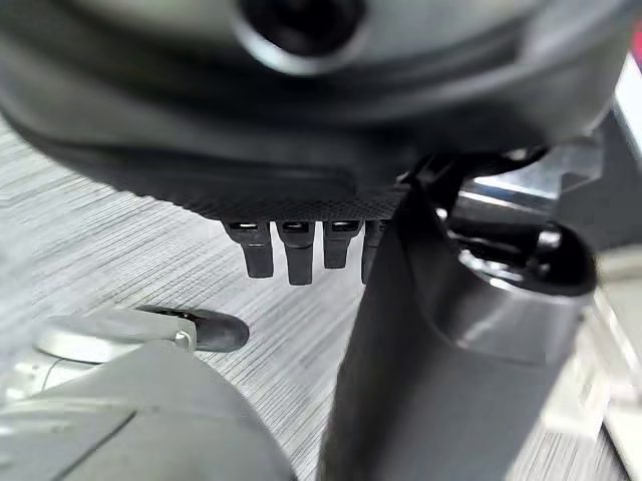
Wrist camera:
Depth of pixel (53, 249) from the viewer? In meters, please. Looks like 0.444 m.
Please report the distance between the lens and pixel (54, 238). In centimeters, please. It's roughly 44.6 cm from the lens.
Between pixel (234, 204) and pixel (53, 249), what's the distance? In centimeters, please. It's about 53.1 cm.
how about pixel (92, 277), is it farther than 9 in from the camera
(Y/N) Y.
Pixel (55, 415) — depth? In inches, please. Looks like 5.3 in.
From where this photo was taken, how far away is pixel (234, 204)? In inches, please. Depth: 3.1 in.
